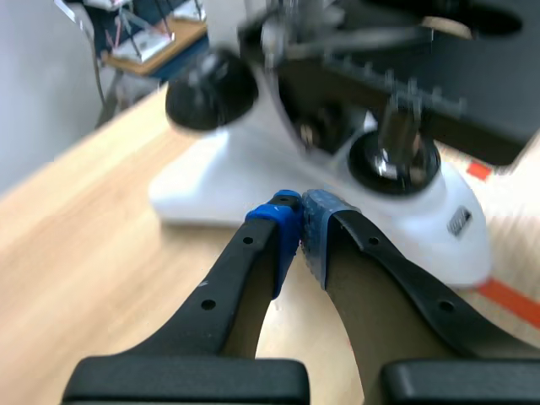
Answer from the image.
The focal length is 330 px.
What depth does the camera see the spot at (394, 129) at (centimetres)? 13.3
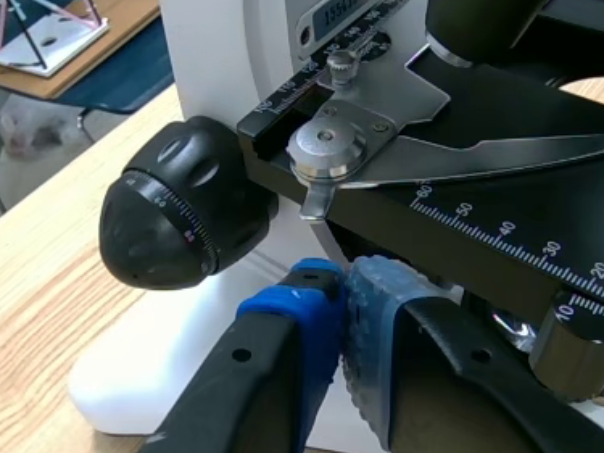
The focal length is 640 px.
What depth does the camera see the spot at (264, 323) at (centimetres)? 10.3
